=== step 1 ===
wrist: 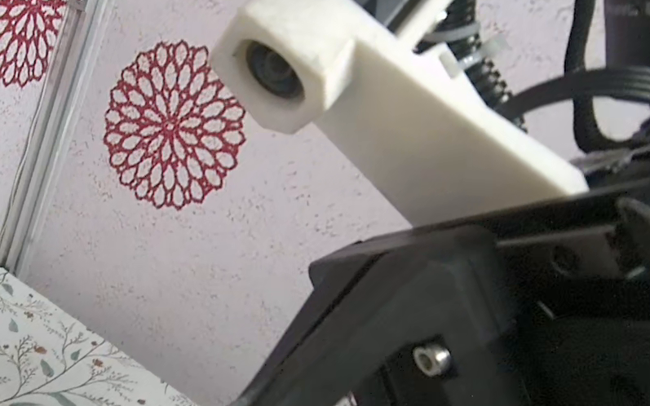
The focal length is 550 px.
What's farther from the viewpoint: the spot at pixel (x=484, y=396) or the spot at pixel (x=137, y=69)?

The spot at pixel (x=137, y=69).

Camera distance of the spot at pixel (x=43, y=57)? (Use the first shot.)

0.69 m.

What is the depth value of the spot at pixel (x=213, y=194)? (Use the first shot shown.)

0.72 m.

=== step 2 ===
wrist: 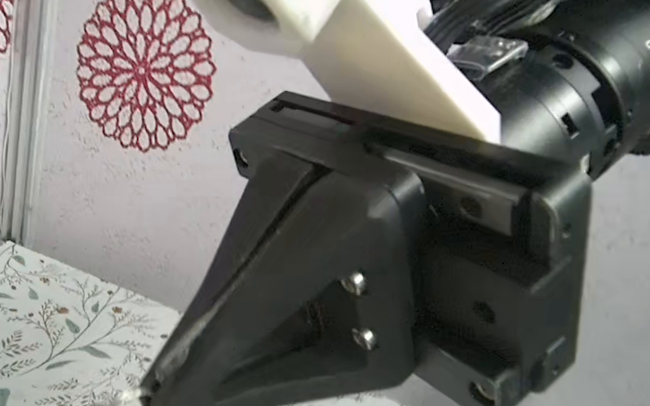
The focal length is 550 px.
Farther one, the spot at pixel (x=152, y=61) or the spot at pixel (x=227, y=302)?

The spot at pixel (x=152, y=61).

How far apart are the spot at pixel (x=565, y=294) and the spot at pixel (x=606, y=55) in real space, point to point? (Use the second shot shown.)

0.08 m.

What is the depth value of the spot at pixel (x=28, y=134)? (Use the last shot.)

0.74 m.

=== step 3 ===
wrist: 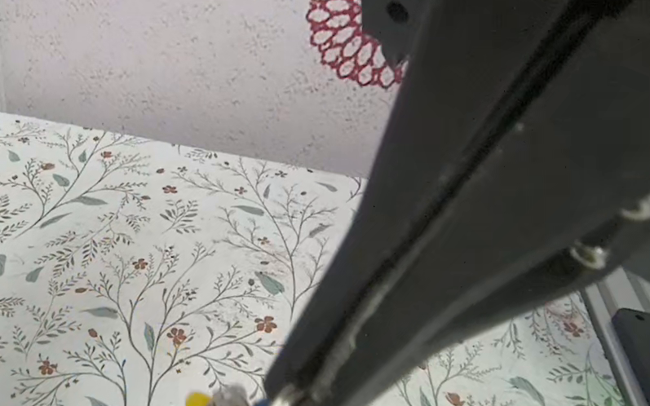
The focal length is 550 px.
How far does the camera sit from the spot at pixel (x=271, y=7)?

0.67 m.

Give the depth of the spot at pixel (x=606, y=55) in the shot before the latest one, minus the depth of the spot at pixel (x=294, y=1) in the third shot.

-0.46 m.

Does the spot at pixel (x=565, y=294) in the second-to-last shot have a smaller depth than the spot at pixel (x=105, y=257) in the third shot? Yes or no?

Yes.

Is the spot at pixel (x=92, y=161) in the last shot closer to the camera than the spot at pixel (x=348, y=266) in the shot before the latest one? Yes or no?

No.

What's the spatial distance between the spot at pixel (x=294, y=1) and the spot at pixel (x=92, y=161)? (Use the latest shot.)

0.29 m.

